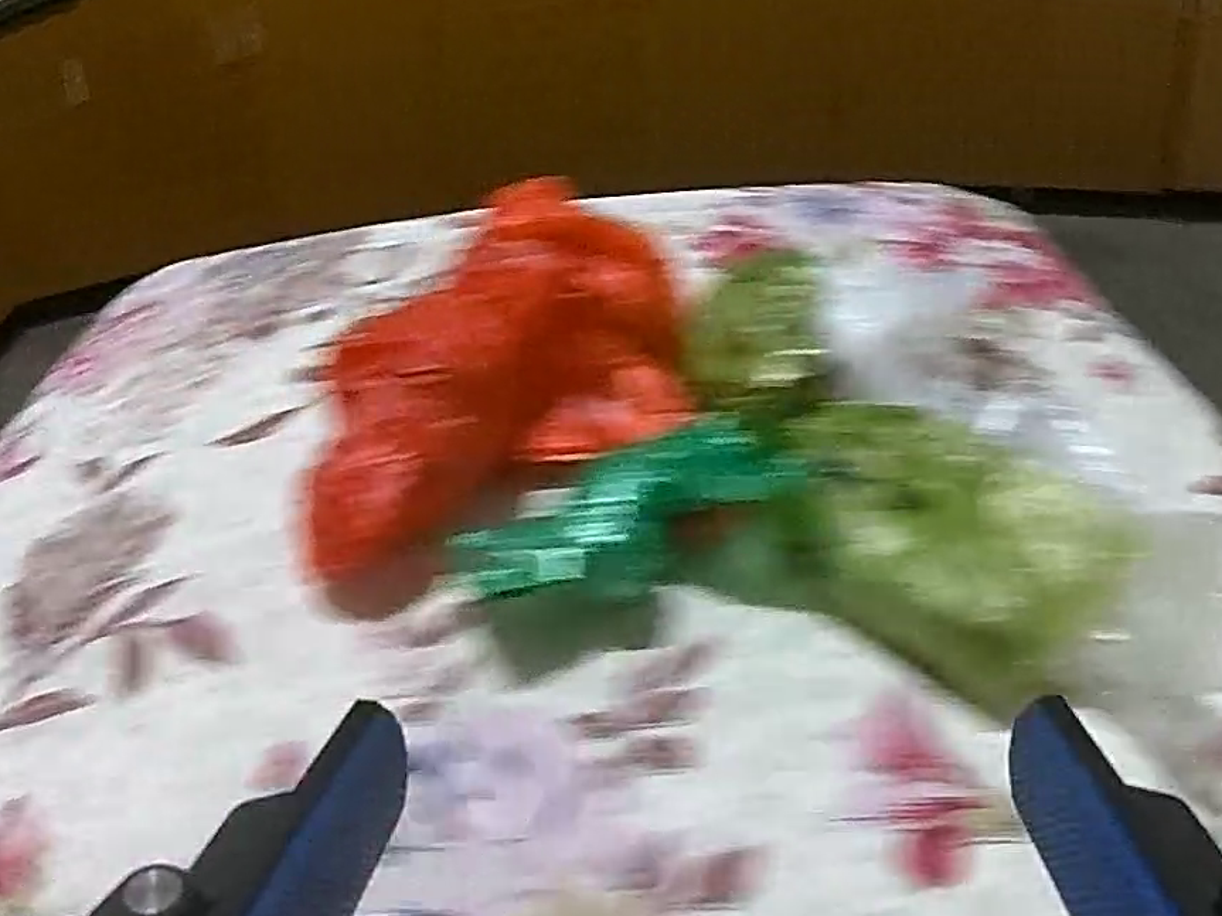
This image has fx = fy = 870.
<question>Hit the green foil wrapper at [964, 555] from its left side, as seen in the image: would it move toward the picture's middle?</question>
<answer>no</answer>
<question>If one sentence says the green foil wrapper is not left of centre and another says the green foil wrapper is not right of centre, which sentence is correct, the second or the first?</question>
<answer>the first</answer>
